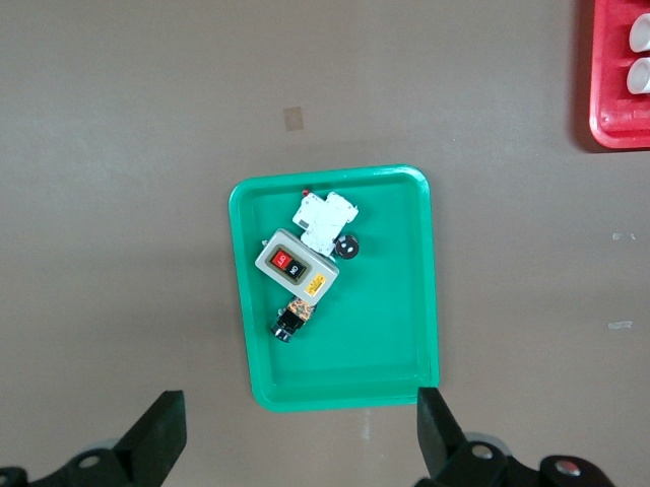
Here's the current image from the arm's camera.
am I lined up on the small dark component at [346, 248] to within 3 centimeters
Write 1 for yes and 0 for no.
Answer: 0
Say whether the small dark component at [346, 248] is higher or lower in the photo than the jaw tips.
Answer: higher
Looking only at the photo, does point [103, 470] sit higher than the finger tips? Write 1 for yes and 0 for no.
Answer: 0
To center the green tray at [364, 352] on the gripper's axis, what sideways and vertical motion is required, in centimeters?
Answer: 6.2 right, 12.5 down
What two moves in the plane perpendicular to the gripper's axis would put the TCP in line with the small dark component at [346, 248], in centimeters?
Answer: 3.3 right, 3.3 up
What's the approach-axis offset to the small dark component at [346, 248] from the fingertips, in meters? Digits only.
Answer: 0.337
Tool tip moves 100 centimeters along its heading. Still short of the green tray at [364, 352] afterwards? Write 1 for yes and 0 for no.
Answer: 0
